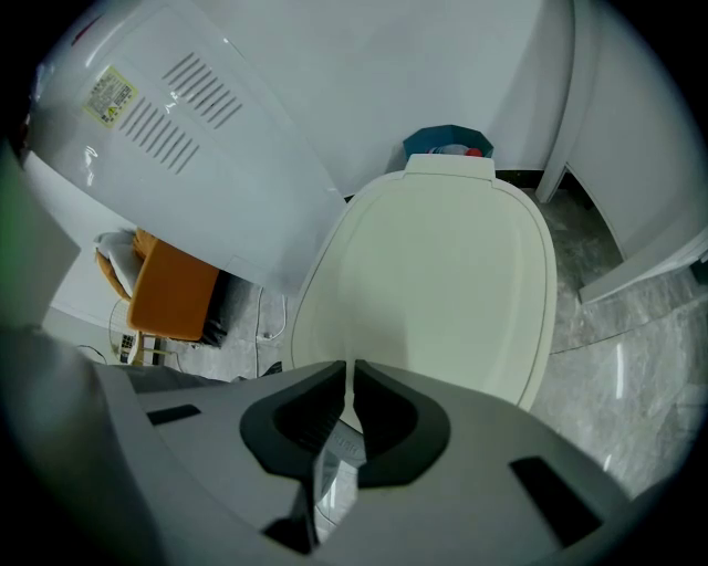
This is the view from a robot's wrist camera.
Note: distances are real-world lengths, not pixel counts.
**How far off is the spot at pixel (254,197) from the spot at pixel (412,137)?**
41.9 cm.

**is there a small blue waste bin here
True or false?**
True.

